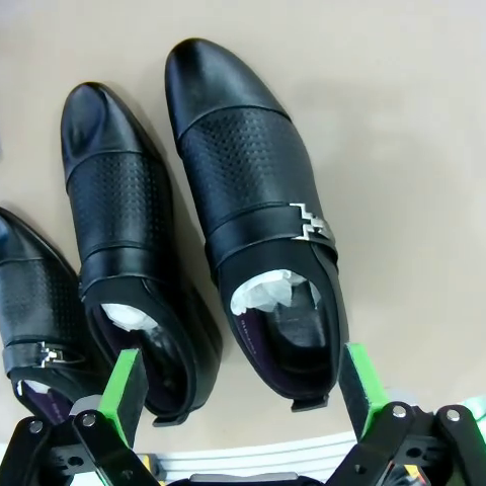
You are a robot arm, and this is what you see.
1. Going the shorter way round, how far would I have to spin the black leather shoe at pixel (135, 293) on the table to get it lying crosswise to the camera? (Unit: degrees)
74
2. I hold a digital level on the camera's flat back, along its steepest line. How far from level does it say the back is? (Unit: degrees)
17
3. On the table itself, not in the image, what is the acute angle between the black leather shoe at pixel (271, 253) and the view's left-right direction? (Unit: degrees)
68
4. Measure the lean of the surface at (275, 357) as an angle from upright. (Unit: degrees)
49
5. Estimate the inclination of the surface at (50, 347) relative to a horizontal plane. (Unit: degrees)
51
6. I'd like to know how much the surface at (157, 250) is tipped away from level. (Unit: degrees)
75
